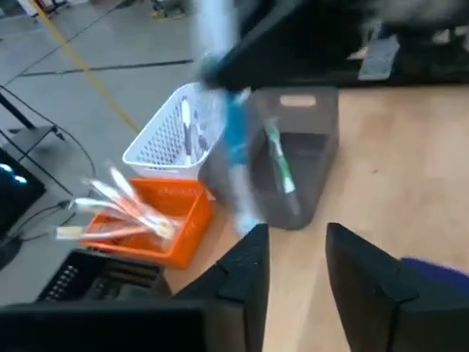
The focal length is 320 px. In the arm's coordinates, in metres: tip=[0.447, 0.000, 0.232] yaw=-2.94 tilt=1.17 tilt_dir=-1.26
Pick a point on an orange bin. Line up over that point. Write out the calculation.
Orange bin: pixel (176, 196)
Where the gripper would land: below the image
Gap right in the image: about -0.195 m
Gap up in the image: about 0.241 m
Image right, in the arm's axes = (cos(yaw), sin(yaw)) = (cos(-2.94), sin(-2.94)) = (-0.980, -0.200)
Image up, in the arm's axes = (-sin(yaw), cos(yaw)) = (0.200, -0.980)
Move = gap right * image right + gap up * image up = -0.195 * (-0.980, -0.200) + 0.241 * (0.200, -0.980) = (0.239, -0.197) m
New position = tip + move = (0.447, 0.000) + (0.239, -0.197) = (0.686, -0.197) m
Distance to move = sqrt(0.239^2 + (-0.197)^2) = 0.310 m
Lined up before the move (within 0.02 m)? 0.310 >= 0.02, so no
